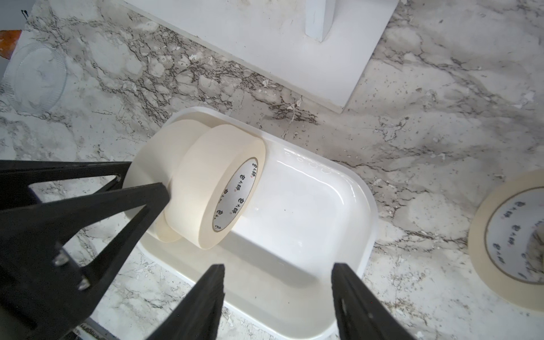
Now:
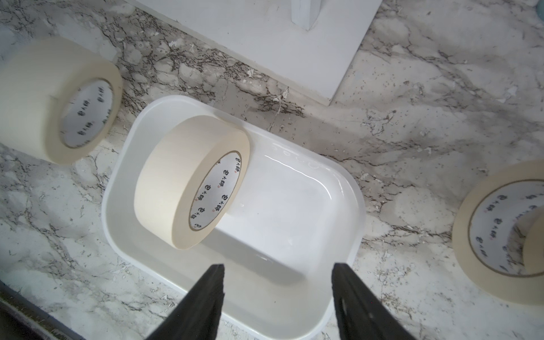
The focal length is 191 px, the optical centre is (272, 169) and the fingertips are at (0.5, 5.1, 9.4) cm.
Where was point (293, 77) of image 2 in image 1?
[306, 86]
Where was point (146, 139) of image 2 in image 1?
[170, 146]
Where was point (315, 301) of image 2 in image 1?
[328, 303]
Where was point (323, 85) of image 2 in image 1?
[336, 93]
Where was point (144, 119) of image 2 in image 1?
[169, 128]
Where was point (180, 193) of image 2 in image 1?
[208, 196]
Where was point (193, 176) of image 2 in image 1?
[220, 181]
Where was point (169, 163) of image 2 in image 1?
[198, 169]
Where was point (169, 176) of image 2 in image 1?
[199, 181]
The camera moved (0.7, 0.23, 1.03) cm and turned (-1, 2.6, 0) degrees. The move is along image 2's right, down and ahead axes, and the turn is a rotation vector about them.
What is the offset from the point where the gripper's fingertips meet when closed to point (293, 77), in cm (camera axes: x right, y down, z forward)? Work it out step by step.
In image 1: (306, 86)
Lens distortion: small
Corrected for the turn = (306, 86) rotated by (1, -2.6, 0) degrees = (297, 83)
Parallax in y = 83 - 77 = 6 px, too small to triangulate
Estimated depth ~ 23.1 cm
Right of the camera ~ 2.5 cm
Down from the camera ~ -10.3 cm
From the fingertips = (right, down, depth) - fingertips = (2.5, -10.3, 23.1) - (0.5, 5.1, 9.4) = (2.0, -15.4, 13.7) cm
Is that point where the fingertips would close? no
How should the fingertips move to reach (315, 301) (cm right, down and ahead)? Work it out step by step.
In image 1: (328, 303)
Lens distortion: small
Corrected for the turn = (328, 303) rotated by (1, -2.6, 0) degrees = (318, 297)
Parallax in y = 297 - 301 = -4 px, too small to triangulate
Estimated depth ~ 18.5 cm
Right of the camera ~ 4.2 cm
Down from the camera ~ 12.0 cm
From the fingertips = (right, down, depth) - fingertips = (4.2, 12.0, 18.5) - (0.5, 5.1, 9.4) = (3.7, 6.9, 9.1) cm
Is that point where the fingertips would close? no
